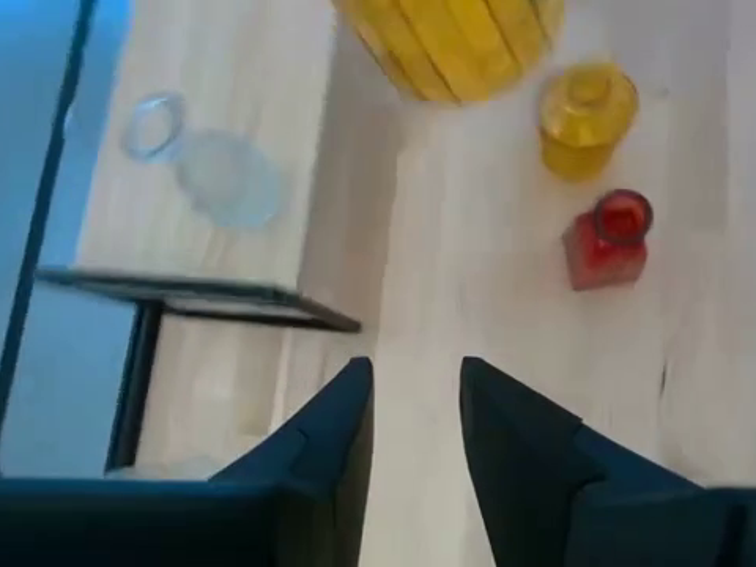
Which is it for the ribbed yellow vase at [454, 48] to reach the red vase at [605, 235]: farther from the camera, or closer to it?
farther
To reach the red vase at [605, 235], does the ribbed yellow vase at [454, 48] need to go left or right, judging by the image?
right
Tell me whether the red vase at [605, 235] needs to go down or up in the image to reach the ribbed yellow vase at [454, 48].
up
